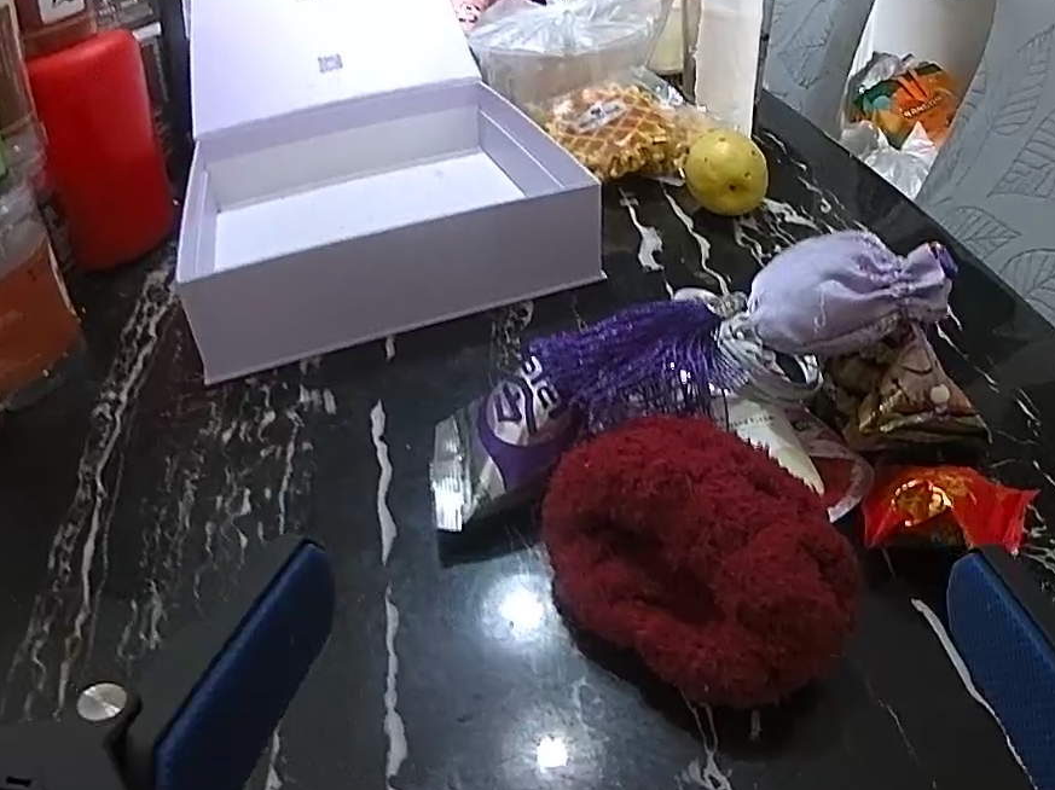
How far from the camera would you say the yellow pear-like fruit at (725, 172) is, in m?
Depth: 0.446 m.
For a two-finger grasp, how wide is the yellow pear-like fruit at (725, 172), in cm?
5.5 cm
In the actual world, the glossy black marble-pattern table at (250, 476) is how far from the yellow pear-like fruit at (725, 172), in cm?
Just about 31.7 cm.
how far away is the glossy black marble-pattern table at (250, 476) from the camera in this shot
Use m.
0.280 m, roughly.
